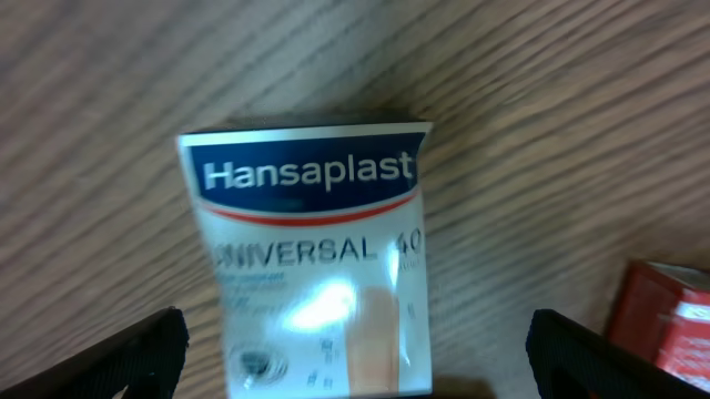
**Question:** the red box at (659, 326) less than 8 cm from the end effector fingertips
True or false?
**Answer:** False

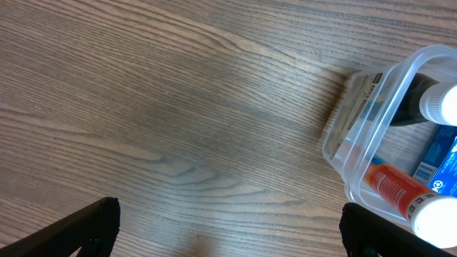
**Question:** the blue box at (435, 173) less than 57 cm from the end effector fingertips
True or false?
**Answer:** True

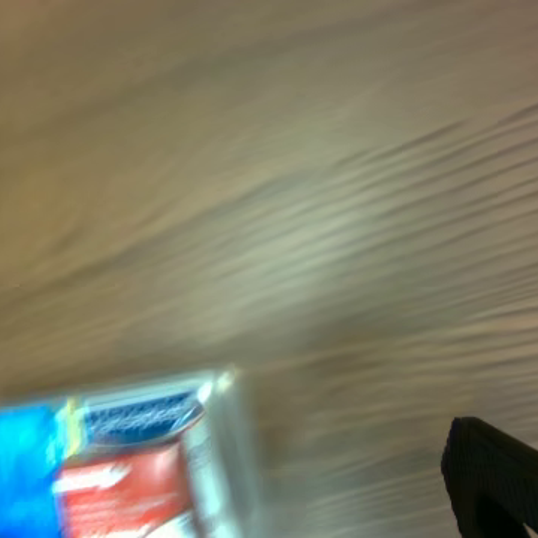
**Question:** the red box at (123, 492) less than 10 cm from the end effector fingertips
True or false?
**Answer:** False

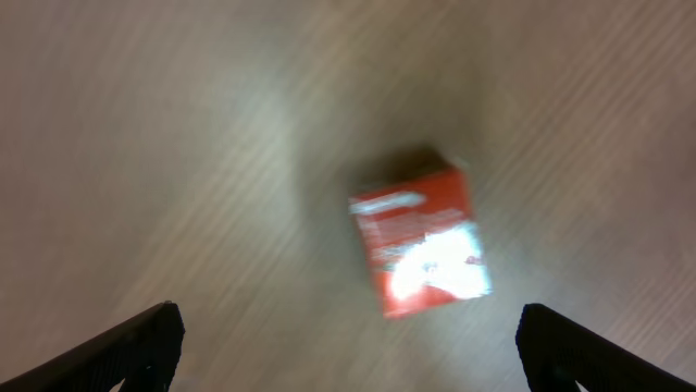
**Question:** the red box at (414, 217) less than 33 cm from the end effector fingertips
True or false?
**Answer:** True

